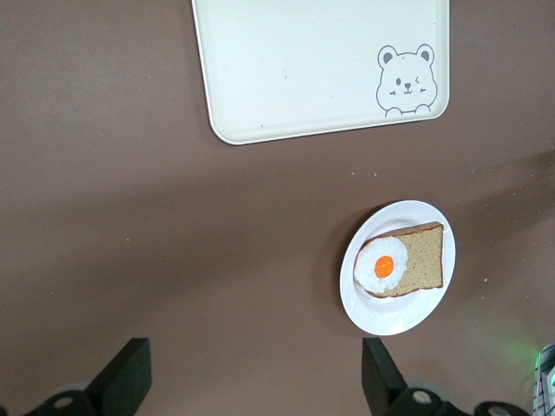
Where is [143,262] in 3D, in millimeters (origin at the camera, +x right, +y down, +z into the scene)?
(-166, 68, 444)

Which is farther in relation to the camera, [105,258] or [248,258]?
[248,258]

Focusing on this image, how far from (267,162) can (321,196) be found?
0.097 m

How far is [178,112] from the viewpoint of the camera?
427mm

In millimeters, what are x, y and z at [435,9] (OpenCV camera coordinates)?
(237, -296, 531)

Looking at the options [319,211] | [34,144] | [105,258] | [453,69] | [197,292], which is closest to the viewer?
[34,144]

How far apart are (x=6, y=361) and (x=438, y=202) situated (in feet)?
2.119

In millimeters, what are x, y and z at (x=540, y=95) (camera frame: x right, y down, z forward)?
(486, -207, 654)

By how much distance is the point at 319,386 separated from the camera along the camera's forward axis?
23.08 inches

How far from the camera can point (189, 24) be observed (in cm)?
41.4

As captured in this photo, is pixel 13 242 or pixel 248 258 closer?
pixel 13 242

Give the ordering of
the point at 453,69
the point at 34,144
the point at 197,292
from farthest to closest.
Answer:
1. the point at 453,69
2. the point at 197,292
3. the point at 34,144

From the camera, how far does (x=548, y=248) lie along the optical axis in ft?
2.462

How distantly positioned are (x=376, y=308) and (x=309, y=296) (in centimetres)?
12.1

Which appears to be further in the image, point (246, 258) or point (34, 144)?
point (246, 258)

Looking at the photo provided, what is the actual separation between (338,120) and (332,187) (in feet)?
0.313

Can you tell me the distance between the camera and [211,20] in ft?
1.382

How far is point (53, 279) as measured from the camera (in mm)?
410

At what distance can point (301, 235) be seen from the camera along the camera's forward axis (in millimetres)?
520

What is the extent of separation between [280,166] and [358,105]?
0.146m

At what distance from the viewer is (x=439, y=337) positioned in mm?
675

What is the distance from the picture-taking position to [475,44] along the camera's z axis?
575mm

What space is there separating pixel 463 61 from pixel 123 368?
2.098 feet
